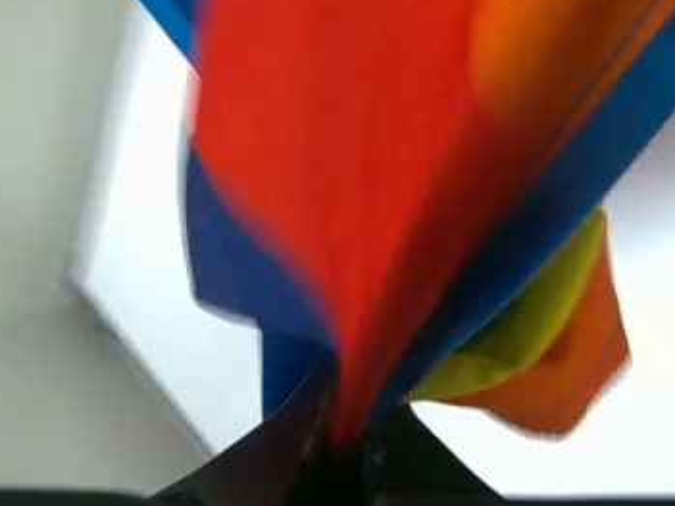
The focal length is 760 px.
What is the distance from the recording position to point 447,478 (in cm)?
8.2

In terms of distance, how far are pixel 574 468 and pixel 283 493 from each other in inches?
11.94

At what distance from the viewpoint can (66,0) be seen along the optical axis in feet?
1.55

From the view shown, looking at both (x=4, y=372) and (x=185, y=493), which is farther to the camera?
(x=4, y=372)

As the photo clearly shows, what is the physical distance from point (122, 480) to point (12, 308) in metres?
0.16

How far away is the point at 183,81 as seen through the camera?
1.615 ft

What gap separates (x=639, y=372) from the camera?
313 millimetres

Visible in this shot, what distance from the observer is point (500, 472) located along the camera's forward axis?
376mm

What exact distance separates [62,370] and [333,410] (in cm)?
58.2

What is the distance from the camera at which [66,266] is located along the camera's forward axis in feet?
2.07

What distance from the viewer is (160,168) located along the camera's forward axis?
53.1cm

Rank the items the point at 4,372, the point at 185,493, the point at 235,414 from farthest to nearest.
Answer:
the point at 4,372 > the point at 235,414 > the point at 185,493

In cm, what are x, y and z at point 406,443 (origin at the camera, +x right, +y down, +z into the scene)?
(0.9, 2.4, 9.3)

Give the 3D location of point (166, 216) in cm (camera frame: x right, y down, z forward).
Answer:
(-11.9, -2.5, 53.8)

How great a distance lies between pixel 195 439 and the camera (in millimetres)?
586

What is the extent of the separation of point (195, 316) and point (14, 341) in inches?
7.82

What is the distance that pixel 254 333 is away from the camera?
493 millimetres

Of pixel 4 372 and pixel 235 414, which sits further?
pixel 4 372

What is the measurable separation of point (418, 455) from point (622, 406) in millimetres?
264

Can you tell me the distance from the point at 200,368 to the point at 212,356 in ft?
0.06

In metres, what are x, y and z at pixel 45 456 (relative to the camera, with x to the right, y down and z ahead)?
(-0.221, 0.155, 0.577)

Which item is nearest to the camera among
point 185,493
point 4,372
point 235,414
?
point 185,493
